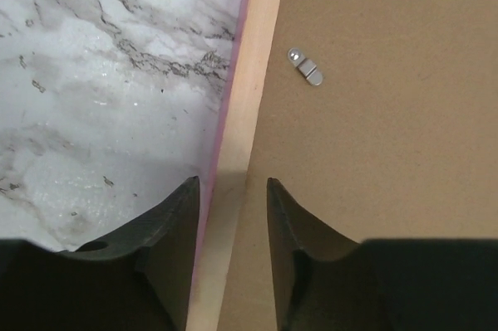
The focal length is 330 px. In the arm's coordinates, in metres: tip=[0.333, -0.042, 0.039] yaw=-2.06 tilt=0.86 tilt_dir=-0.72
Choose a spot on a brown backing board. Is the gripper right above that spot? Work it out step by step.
Brown backing board: at (396, 148)
Where the gripper would land: (231, 184)
Error right in the picture ≈ 0.100 m
Error up in the picture ≈ 0.015 m
Picture right, in the arm's axes = (cos(yaw), sin(yaw)) = (cos(-2.06), sin(-2.06)) = (-0.470, -0.883)
Picture up, in the arm's axes = (-sin(yaw), cos(yaw)) = (0.883, -0.470)
Move = error right * picture right + error up * picture up = 0.100 * (-0.470, -0.883) + 0.015 * (0.883, -0.470) = (-0.034, -0.095) m
Goal = tip + move = (0.333, -0.042) + (-0.034, -0.095) = (0.299, -0.137) m
Length of the move = sqrt((-0.034)^2 + (-0.095)^2) = 0.101 m
Lined up (within 0.02 m)? 0.101 >= 0.02, so no
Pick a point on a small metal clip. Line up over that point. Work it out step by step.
Small metal clip: at (305, 65)
Where the gripper would land: (231, 184)
Error right in the picture ≈ 0.038 m
Error up in the picture ≈ 0.058 m
Picture right, in the arm's axes = (cos(yaw), sin(yaw)) = (cos(-2.06), sin(-2.06)) = (-0.470, -0.883)
Picture up, in the arm's axes = (-sin(yaw), cos(yaw)) = (0.883, -0.470)
Move = error right * picture right + error up * picture up = 0.038 * (-0.470, -0.883) + 0.058 * (0.883, -0.470) = (0.033, -0.061) m
Goal = tip + move = (0.333, -0.042) + (0.033, -0.061) = (0.366, -0.103) m
Length of the move = sqrt(0.033^2 + (-0.061)^2) = 0.069 m
Lined up before moving (within 0.02 m)? 0.069 >= 0.02, so no
